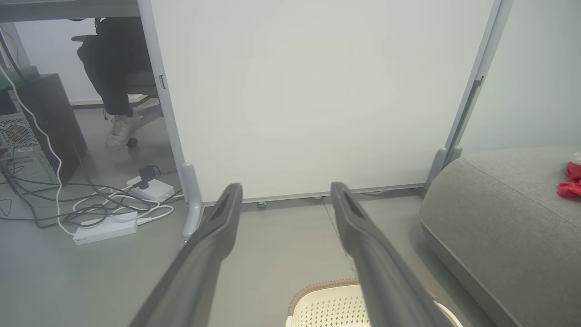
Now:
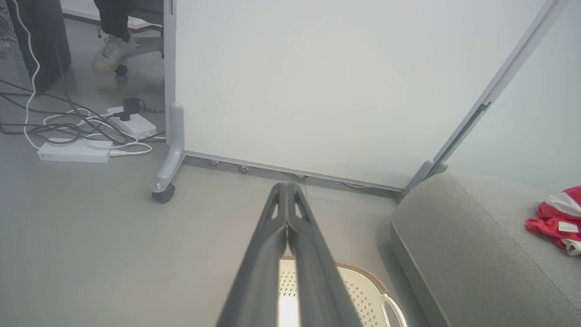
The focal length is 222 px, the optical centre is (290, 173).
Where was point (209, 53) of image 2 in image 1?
[204, 111]
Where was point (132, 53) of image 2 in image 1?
[138, 125]
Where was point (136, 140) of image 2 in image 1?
[158, 203]
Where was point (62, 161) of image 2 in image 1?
[96, 241]
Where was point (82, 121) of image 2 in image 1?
[106, 199]
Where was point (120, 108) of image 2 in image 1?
[138, 178]
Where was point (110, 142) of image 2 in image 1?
[134, 213]
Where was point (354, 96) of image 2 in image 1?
[346, 110]
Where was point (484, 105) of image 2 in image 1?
[478, 81]
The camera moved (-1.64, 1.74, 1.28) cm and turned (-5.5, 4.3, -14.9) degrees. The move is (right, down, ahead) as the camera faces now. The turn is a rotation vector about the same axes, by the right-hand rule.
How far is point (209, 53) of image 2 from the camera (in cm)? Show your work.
Same point in image 1: (204, 111)
Lens distortion: small
Corrected for the turn = (204, 111) rotated by (5.5, -4.3, 14.9) degrees = (204, 61)
Parallax in y = 61 - 53 = 8 px, too small to triangulate
Depth by eye ≈ 57.9 cm
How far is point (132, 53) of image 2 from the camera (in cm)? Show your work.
Same point in image 1: (138, 125)
Lens distortion: too large to triangulate
Depth by eye ≈ 124.5 cm
